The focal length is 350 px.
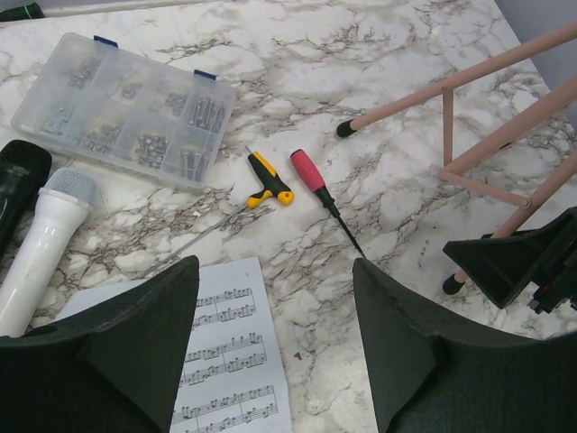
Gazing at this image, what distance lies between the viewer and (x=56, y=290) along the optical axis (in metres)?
0.353

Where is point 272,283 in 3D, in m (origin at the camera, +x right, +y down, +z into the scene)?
(-0.022, 0.072, 0.405)

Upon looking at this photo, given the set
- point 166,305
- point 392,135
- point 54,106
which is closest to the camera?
point 166,305

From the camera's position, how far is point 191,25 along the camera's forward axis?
48.9 centimetres

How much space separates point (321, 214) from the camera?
445mm

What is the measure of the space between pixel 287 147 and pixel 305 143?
0.086 ft

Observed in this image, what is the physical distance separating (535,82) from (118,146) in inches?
26.75

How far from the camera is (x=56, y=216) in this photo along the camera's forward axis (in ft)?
1.104

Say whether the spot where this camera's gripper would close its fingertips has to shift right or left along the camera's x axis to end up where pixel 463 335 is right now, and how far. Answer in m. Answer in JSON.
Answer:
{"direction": "right", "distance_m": 0.041}

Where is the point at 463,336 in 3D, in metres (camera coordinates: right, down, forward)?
(0.034, 0.023, 0.069)

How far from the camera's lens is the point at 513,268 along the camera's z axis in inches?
11.84

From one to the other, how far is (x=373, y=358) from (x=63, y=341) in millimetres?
88

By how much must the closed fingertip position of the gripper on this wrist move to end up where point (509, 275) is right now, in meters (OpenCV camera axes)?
(0.196, 0.029, 0.154)

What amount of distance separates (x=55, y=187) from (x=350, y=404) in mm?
377

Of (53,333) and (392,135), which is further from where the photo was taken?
(392,135)

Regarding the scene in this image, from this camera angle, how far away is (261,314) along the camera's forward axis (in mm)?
389

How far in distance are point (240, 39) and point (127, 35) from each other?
149 millimetres

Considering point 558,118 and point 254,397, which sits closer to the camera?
point 254,397

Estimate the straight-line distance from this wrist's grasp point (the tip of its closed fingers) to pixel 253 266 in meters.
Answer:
0.259

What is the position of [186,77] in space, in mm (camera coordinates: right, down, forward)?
(-124, -169, 414)

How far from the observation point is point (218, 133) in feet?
1.336

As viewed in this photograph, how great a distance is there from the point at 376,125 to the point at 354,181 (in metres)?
0.100

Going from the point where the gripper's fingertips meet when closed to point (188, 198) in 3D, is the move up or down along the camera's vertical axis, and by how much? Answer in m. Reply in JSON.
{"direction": "up", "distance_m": 0.045}

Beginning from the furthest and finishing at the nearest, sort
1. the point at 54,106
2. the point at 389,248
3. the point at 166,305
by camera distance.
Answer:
the point at 389,248 > the point at 54,106 > the point at 166,305

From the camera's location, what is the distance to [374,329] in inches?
4.41

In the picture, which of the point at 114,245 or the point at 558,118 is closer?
the point at 114,245

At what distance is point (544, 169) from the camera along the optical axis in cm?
55.6
